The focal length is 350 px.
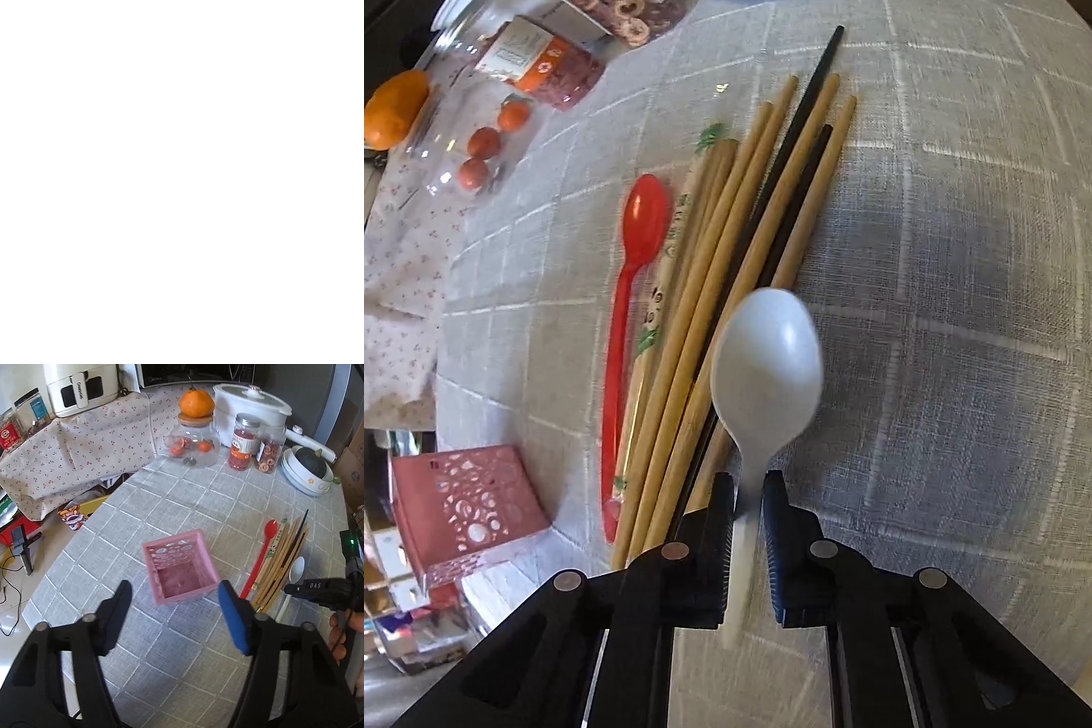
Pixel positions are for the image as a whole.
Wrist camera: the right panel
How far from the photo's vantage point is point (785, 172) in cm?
12.3

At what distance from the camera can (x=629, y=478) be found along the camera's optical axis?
0.496 feet

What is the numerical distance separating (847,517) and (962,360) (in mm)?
68

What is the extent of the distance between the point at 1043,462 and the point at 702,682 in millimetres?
205

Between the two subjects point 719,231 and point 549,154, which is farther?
point 549,154

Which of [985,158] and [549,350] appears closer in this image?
[985,158]

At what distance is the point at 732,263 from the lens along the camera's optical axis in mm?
134

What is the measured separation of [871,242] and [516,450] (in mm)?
250

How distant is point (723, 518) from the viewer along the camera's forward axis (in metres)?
0.091

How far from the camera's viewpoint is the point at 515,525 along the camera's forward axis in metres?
0.177

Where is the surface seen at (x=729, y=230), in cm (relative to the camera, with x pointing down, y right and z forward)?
(-5.3, 0.0, 13.4)

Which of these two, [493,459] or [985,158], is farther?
[493,459]

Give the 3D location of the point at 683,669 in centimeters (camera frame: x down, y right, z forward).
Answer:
(17.4, -2.9, 14.7)

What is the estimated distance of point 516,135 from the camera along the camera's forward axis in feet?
0.874

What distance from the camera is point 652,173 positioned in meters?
0.163

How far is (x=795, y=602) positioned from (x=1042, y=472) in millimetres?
96

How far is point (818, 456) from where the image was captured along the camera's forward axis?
0.393ft
